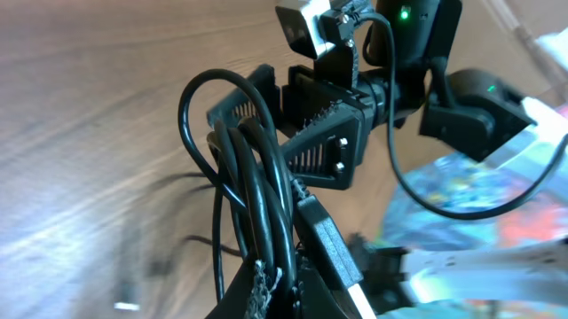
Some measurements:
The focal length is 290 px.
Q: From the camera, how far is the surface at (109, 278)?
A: Approximately 34.9 cm.
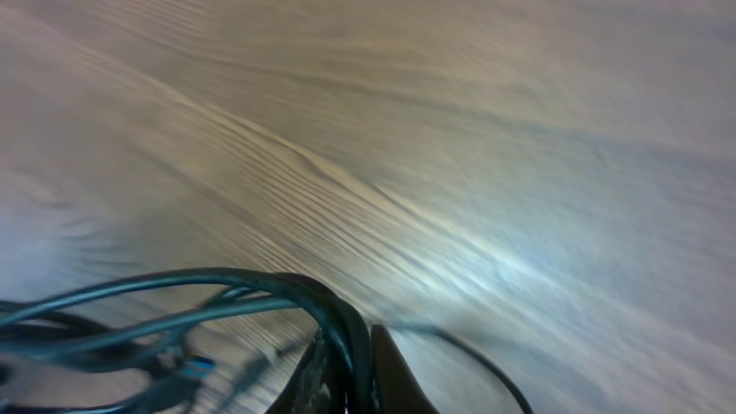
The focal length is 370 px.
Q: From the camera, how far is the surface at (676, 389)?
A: Approximately 21.4 cm.
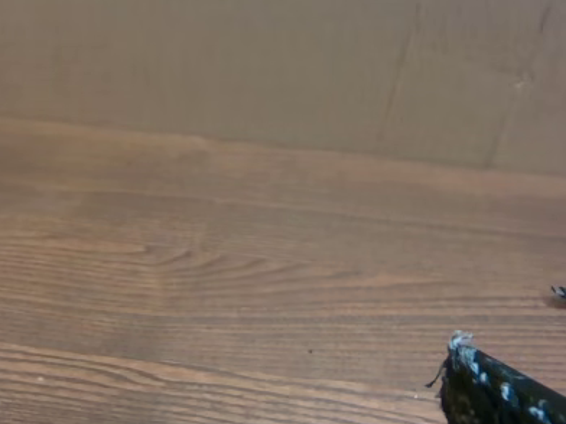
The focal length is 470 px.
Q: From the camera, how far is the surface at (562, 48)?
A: Approximately 58.3 cm.
